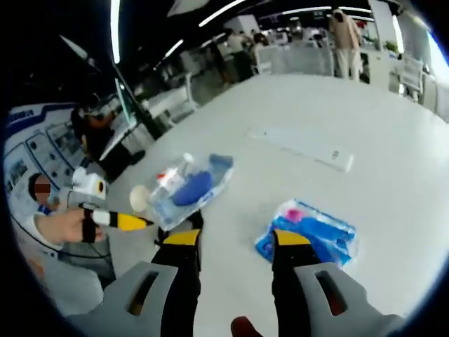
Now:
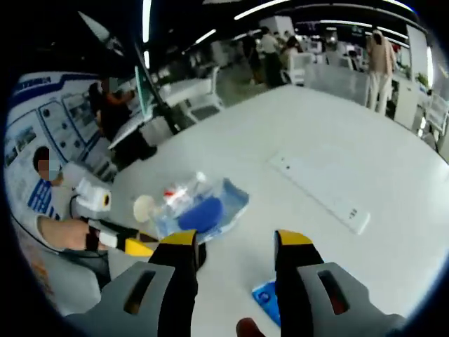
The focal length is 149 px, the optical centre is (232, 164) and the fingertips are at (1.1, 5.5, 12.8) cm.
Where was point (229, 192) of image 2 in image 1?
[216, 163]
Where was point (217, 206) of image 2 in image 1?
[206, 177]
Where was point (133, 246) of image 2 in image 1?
[126, 219]
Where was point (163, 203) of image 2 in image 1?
[157, 186]
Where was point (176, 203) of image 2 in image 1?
[169, 185]
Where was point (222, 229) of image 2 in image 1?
[214, 192]
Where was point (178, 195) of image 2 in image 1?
[170, 176]
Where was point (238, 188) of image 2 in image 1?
[224, 156]
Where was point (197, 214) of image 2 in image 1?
[189, 188]
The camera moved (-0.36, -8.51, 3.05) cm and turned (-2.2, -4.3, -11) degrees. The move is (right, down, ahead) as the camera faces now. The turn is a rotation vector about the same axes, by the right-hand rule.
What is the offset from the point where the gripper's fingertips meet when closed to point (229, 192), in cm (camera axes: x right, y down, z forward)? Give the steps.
In image 1: (216, 163)
Lens distortion: small
Without the rotation = (216, 163) rotated by (2.2, 4.3, 11) degrees = (228, 155)
Shift in y = 155 - 192 = -37 px
Pixels from centre = 155 - 164 = -9 px
Depth = (focal length · move down - pixels from centre · move ahead) / shift = (149 · (-8.51) - (-9) · 3.05) / (-37) = (-1267.99 - (-27.45)) / (-37) = -1240.54 / (-37) = 33.5 cm
Right of the camera = (x - centre x) · depth / focal length = (229 - 232) · 33.5 / 149 = -0.7 cm
Down from the camera = (y - centre y) · depth / focal length = (192 - 164) · 33.5 / 149 = 6.3 cm
Offset = (right, down, depth) - fingertips = (-0.7, 6.3, 33.5) - (1.1, 5.5, 12.8) = (-1.8, 0.8, 20.7) cm
Is that point where the fingertips would close? no
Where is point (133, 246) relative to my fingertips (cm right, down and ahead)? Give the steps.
In image 1: (126, 219)
Lens distortion: too large to triangulate
Estimated depth ≈ 17.0 cm
Right of the camera ≈ -15.6 cm
Down from the camera ≈ 12.8 cm
Offset = (right, down, depth) - fingertips = (-15.6, 12.8, 17.0) - (1.1, 5.5, 12.8) = (-16.7, 7.3, 4.2) cm
Is that point where the fingertips would close? no
